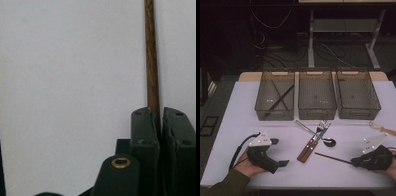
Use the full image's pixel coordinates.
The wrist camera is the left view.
**Question:** If I'm looking through this camera, how far away is the thin rod at (150, 46)?
**Answer:** It's roughly 5.0 inches from the lens.

**Question:** How far does the camera sit from the point at (14, 162)?
**Answer:** It's roughly 4.7 inches from the lens.

**Question:** Which one is more distant from the lens: the point at (193, 22) or the point at (149, 169)?
**Answer:** The point at (193, 22) is farther.

